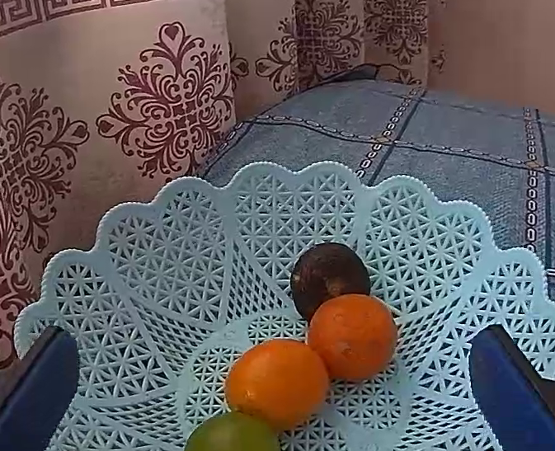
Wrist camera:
1. From the camera, how far is the surface at (180, 43)?
Options: 1.280 m | 0.369 m | 0.198 m | 0.688 m
0.369 m
2. From the camera, how far is the surface at (383, 415)?
Options: 0.137 m | 0.208 m
0.208 m
3. From the camera, how far is the surface at (204, 245)?
Options: 0.157 m | 0.272 m
0.272 m
4. From the camera, how far is the surface at (503, 245)?
Options: 0.298 m | 0.472 m
0.298 m
5. From the camera, how far is the surface at (84, 237)?
Options: 0.269 m | 0.422 m
0.422 m
6. From the camera, how far is the surface at (402, 279)?
Options: 0.175 m | 0.258 m
0.258 m
